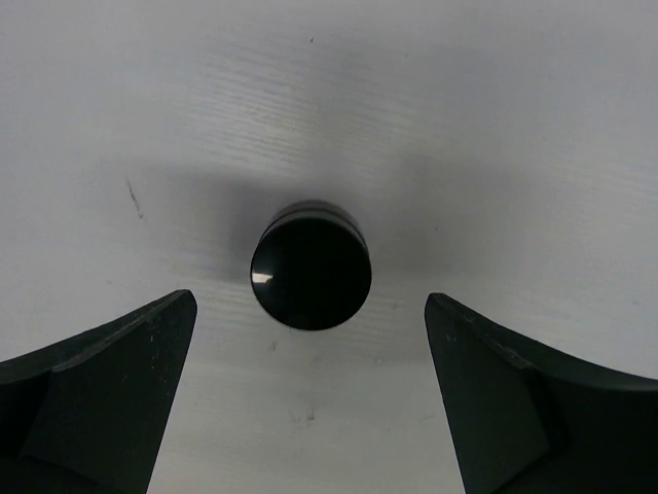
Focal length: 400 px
1. Is the small black pot near (312,273) more than 3cm wide, edge to edge? Return a boolean.
True
2. Estimate the true distance between the small black pot near (312,273) and the small dark scuff near (131,192). Reply in plain English.
My estimate is 9.0cm.
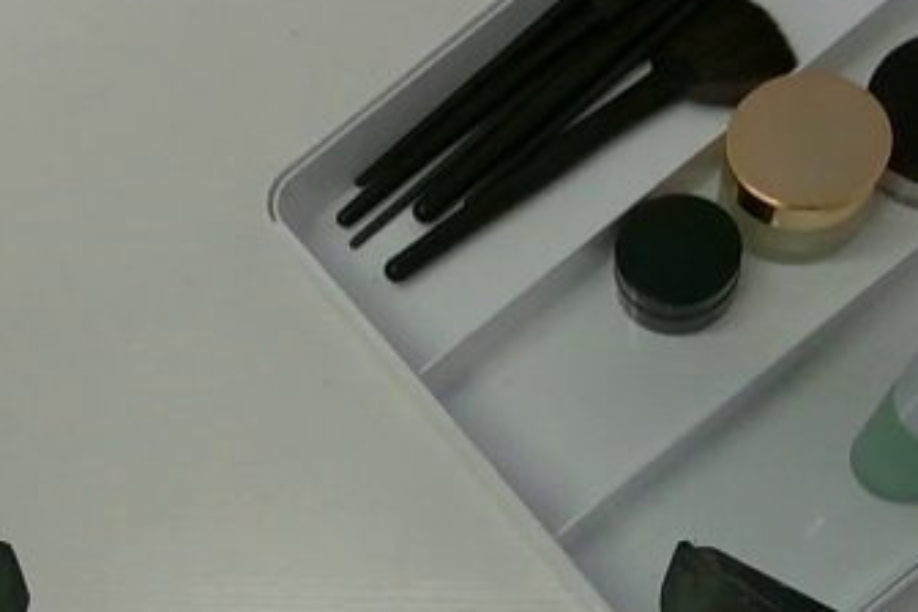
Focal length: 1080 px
3. Is the gold-lidded jar near (810,137) more than 7cm wide, edge to edge? Return a boolean.
False
